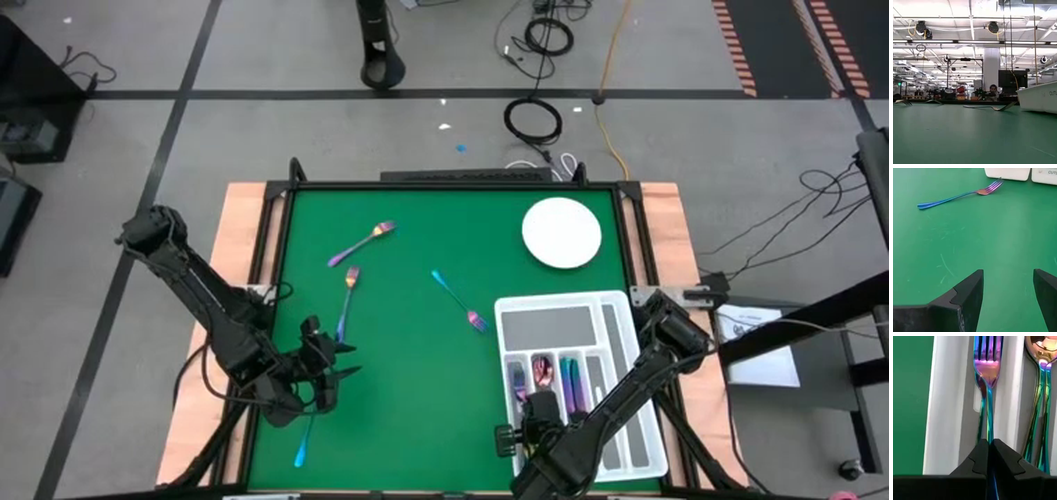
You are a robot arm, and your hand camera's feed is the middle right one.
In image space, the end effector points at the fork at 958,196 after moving up.
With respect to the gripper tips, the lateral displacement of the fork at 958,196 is 99 millimeters to the left.
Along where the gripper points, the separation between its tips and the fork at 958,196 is 272 millimeters.
